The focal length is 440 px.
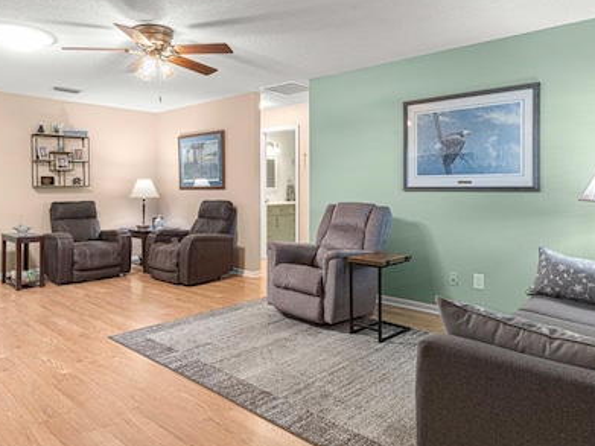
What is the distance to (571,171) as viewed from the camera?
3.54 meters

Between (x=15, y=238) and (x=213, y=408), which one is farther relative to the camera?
(x=15, y=238)

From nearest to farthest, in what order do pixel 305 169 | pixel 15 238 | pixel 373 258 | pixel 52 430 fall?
1. pixel 52 430
2. pixel 373 258
3. pixel 15 238
4. pixel 305 169

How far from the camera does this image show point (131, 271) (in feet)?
20.5

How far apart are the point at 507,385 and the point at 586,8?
297cm

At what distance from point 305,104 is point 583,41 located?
408 centimetres

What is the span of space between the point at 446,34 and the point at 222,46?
1876 mm

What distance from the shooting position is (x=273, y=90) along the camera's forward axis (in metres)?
5.70

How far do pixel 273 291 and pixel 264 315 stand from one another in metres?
0.26

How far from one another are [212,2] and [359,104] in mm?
2240

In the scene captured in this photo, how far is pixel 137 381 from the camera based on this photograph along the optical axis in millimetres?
2762

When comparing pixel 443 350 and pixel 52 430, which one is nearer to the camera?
pixel 443 350

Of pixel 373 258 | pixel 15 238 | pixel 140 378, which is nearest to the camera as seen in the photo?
pixel 140 378

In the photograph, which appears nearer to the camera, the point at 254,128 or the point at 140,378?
the point at 140,378

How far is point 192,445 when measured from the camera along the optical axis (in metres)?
2.13

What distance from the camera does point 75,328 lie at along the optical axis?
3738 mm

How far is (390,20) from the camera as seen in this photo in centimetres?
326

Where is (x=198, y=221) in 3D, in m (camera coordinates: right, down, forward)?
(-1.40, -0.03, 6.17)

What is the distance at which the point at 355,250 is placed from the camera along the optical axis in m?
4.03

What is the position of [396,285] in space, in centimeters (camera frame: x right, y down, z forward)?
(97, 61, 456)

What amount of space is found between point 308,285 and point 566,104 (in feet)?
8.15

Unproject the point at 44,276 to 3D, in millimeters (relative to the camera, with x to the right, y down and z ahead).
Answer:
(-3233, 670, 5545)

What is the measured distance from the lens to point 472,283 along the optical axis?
4080mm
